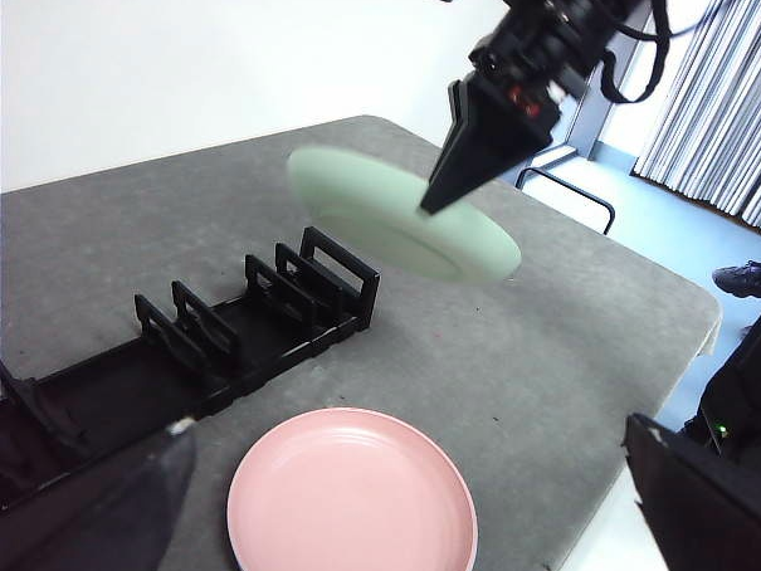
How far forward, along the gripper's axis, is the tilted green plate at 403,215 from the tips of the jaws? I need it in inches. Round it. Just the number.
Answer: 12
